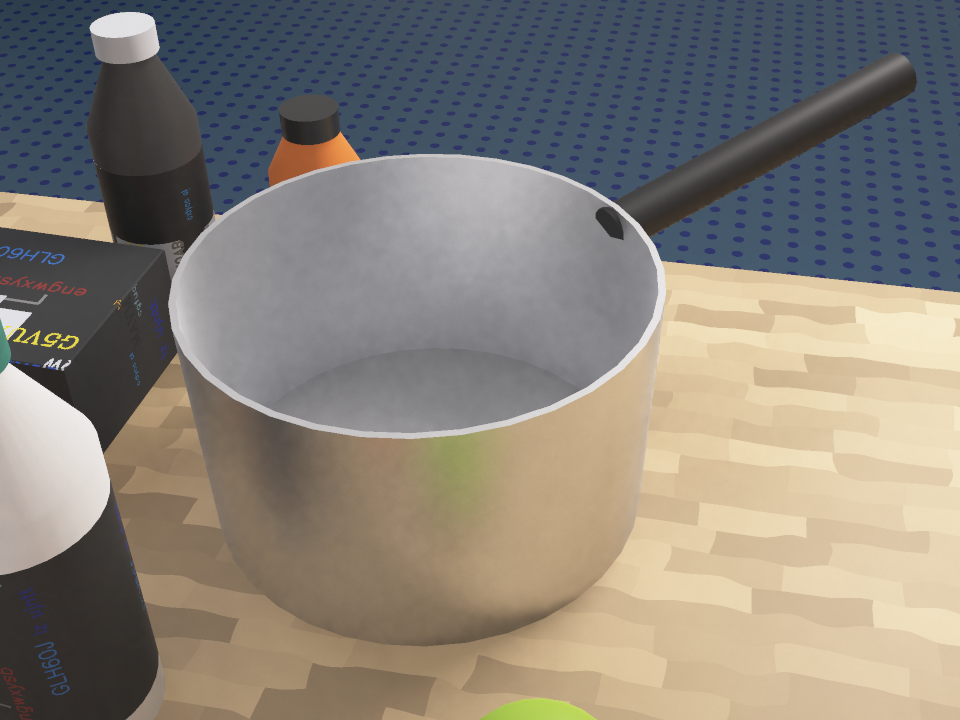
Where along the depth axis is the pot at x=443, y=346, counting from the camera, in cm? about 64.0 cm
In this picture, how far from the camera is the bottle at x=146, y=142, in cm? about 58.9 cm
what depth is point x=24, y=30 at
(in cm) about 249.9 cm
